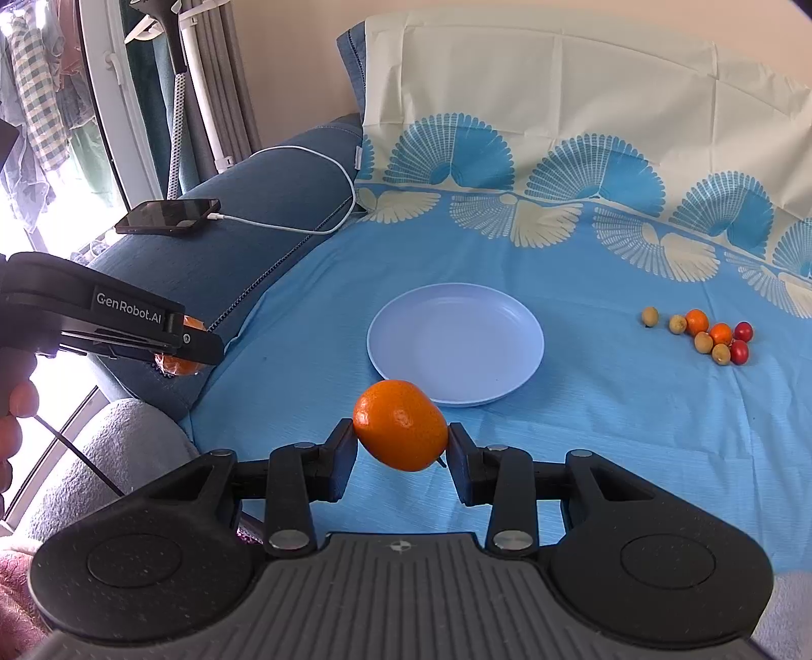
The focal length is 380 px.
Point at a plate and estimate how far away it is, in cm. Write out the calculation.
Location: (469, 344)
Edges: (367, 344), (544, 344)
Span in pixels = 544 - 367 = 177 px
Real span ≈ 19.1 cm
Depth = focal length × real span / span in pixels = 380 × 19.1 / 177 = 41.0 cm
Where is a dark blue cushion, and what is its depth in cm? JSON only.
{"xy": [215, 271], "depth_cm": 42.3}
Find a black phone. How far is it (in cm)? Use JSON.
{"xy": [162, 216], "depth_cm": 40.1}
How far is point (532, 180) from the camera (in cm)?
63.5
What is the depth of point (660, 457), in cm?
29.0
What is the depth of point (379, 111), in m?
0.651
